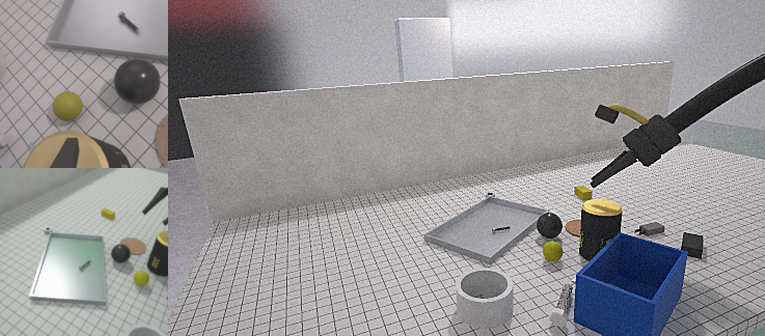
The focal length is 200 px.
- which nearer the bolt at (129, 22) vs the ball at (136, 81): ball
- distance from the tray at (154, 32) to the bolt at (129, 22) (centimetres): 4.1
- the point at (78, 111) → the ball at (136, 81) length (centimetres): 8.9
